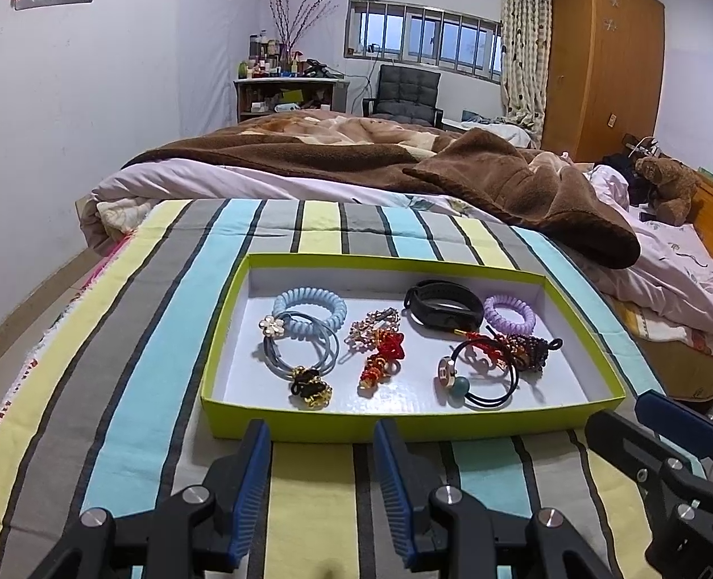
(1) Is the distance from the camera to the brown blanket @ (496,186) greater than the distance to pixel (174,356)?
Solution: Yes.
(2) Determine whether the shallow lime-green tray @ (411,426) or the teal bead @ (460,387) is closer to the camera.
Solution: The shallow lime-green tray.
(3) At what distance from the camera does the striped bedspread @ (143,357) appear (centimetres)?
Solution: 20.9 centimetres.
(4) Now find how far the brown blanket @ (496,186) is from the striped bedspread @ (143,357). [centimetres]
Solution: 72.4 centimetres.
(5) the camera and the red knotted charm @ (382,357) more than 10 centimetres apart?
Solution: Yes.
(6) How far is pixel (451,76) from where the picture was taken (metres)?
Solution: 2.253 metres.
